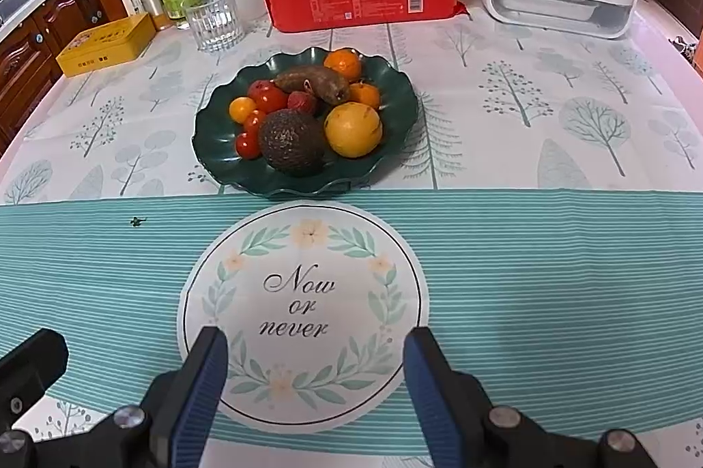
Pulling the dark green wavy plate located at [212, 140] toward the side edge of the photo it's farthest from: right or left?

right

If this photo were flipped left to right, which half would the part of the dark green wavy plate located at [212, 140] appear in, left or right?

right

